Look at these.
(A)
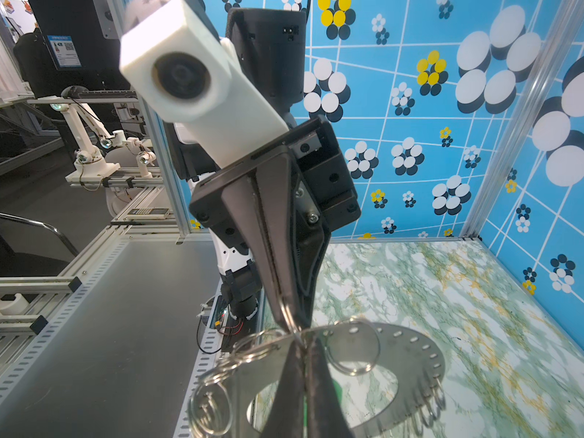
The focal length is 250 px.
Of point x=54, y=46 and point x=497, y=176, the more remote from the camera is point x=497, y=176.
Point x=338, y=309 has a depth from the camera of 623 mm.
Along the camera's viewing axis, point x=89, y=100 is 760 mm out.
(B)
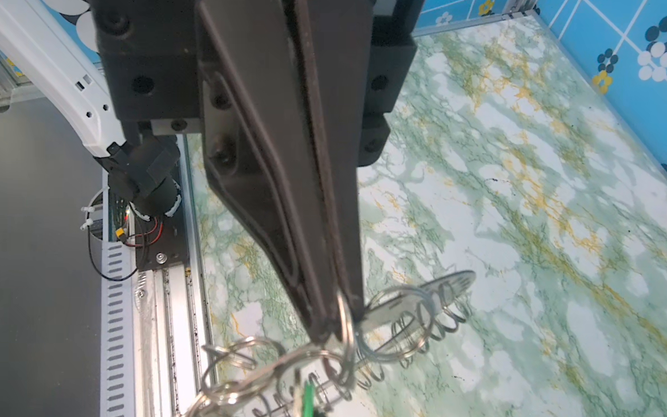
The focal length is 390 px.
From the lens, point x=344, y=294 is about 86 mm away.
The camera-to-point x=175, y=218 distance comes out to 520 mm.
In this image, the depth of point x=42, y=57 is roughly 330 mm.
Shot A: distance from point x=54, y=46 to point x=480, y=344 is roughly 1212 mm
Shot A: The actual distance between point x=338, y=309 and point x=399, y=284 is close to 198 mm.
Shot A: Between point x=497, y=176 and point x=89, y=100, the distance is 1288 mm.
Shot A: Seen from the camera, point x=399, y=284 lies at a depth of 688 mm.
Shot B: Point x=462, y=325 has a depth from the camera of 508 mm.
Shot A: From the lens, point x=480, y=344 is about 555 mm away.
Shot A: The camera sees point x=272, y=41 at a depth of 174 mm.
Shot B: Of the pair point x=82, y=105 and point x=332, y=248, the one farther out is point x=82, y=105.
